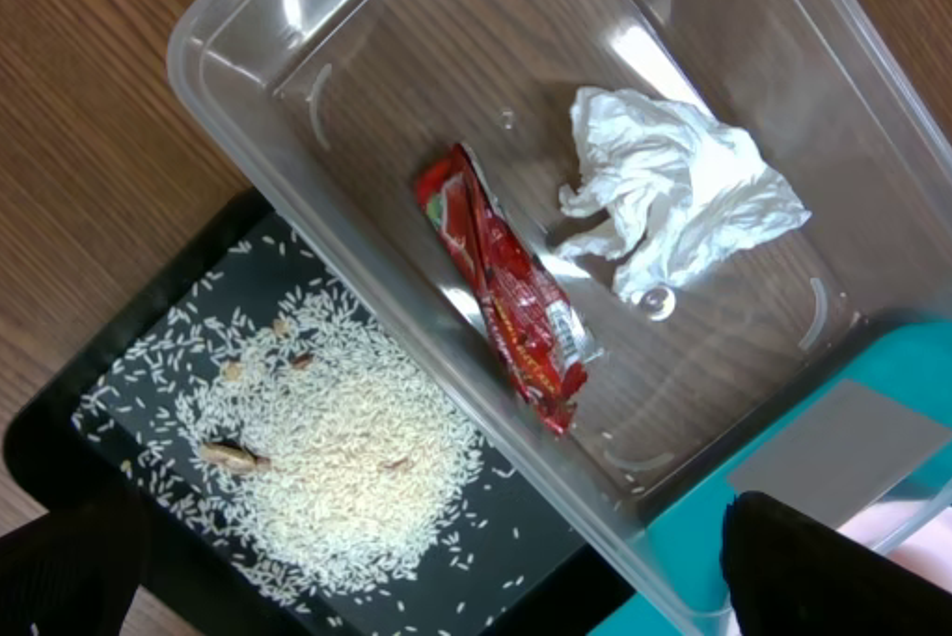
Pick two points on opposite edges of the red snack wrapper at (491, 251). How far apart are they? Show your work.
Actual span ≈ 13.5 cm
Edge pixels: (440, 160), (575, 402)
Apparent span = √((575 - 440)² + (402 - 160)²) = 277 px
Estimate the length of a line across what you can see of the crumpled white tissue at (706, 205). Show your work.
Actual span ≈ 10.9 cm
Edge pixels: (564, 187), (807, 219)
Apparent span = √((807 - 564)² + (219 - 187)²) = 245 px
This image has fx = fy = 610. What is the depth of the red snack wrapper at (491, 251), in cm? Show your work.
Distance from the camera = focal length × actual span / apparent span = 610 × 13.5 / 277 = 29.7 cm
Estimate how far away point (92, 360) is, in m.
0.30
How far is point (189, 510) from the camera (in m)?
0.32
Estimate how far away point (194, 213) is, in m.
0.29
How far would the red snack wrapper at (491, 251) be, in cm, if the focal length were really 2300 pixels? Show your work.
Distance from the camera = focal length × actual span / apparent span = 2300 × 13.5 / 277 = 112.1 cm
